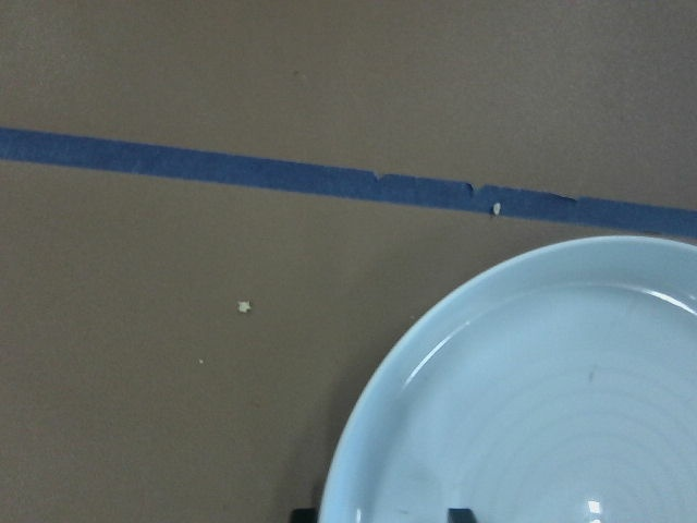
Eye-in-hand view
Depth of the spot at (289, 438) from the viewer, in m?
Roughly 0.156 metres.
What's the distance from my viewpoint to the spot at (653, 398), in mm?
164 millimetres from the camera.
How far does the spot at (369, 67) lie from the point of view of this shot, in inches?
I'd estimate 6.5 inches.
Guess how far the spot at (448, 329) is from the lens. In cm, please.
The depth is 15.6 centimetres.
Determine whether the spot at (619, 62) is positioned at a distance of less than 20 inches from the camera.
yes
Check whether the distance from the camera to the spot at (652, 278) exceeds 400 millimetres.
no
